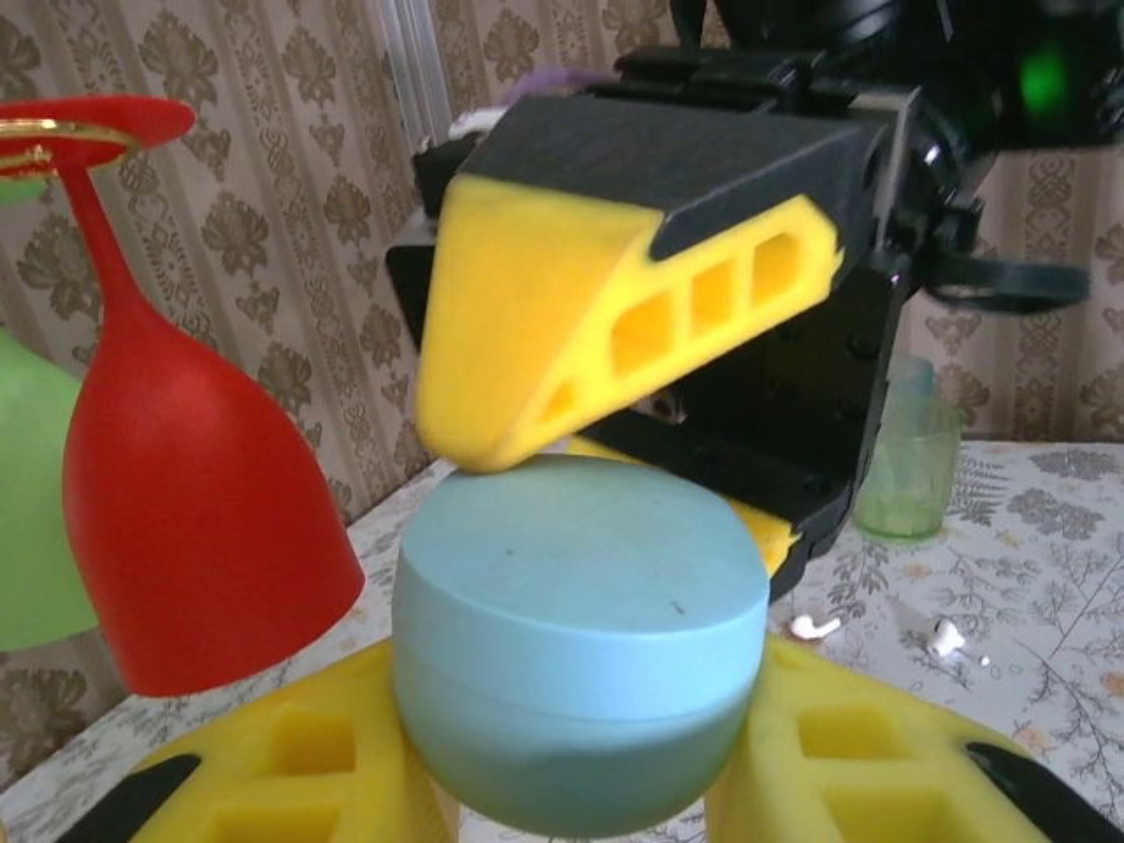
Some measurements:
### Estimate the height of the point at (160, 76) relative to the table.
About 41.7 cm

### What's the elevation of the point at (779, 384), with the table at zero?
About 25.1 cm

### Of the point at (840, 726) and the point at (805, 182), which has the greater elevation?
The point at (805, 182)

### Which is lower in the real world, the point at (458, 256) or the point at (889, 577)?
The point at (889, 577)

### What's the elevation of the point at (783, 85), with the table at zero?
About 30.9 cm

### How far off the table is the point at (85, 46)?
About 43.6 cm

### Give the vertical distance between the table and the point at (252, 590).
About 19.8 cm

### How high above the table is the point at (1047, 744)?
About 0.0 cm

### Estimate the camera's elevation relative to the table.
About 30.3 cm

